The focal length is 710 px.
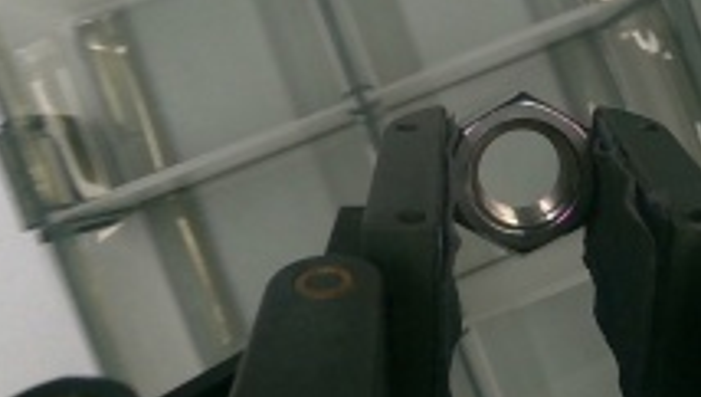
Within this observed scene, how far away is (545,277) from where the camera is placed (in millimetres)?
180

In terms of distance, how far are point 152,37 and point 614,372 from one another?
0.145 meters

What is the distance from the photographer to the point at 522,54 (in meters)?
0.175

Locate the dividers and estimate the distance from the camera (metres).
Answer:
[339, 113], 0.180 metres

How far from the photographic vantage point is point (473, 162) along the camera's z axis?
0.100 metres

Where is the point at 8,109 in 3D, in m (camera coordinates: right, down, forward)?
(-0.067, -0.018, 0.152)

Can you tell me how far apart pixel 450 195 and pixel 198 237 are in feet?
0.350

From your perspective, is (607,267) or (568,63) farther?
(568,63)

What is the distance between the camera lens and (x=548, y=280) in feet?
0.590

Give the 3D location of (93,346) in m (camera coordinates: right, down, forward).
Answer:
(-0.062, 0.036, 0.191)

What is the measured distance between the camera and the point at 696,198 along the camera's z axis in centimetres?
7.5

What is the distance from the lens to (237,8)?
180 mm

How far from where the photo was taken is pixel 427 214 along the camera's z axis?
3.07 inches

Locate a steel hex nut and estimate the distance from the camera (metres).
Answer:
(489, 208), 0.100 metres

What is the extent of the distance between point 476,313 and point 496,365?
0.047 feet

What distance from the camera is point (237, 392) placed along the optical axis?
0.196 ft

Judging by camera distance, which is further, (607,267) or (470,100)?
(470,100)

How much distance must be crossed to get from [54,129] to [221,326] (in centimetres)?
6.2
